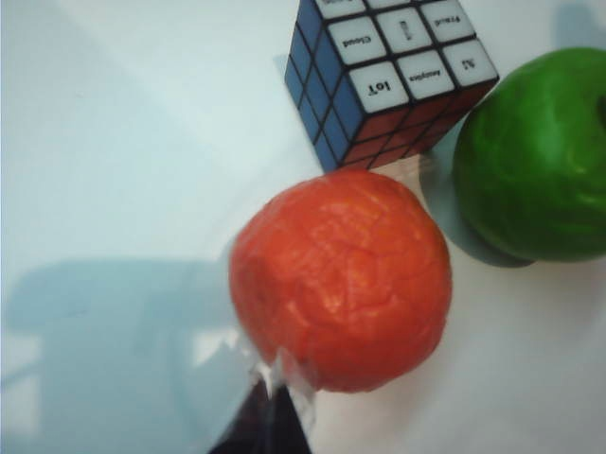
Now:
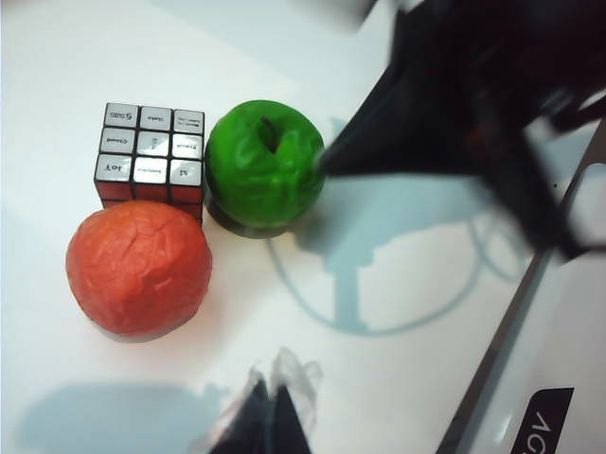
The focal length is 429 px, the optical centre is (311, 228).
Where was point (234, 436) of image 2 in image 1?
on the gripper
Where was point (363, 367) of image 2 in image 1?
out of view
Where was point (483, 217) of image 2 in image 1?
out of view
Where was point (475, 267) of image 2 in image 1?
out of view
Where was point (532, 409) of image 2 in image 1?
out of view
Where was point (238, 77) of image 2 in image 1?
out of view
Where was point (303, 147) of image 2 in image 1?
out of view
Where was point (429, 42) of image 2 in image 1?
out of view
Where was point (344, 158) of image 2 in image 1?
out of view
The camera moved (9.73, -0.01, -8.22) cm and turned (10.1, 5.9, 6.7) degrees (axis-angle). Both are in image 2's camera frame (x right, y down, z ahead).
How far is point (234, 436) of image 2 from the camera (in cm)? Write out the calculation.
Same point in image 1: it moves with the camera, so can't triangulate
Depth by eye ≈ 7.9 cm
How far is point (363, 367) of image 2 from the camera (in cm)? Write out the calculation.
Same point in image 1: out of view, so can't triangulate
Depth by eye ≈ 27.9 cm
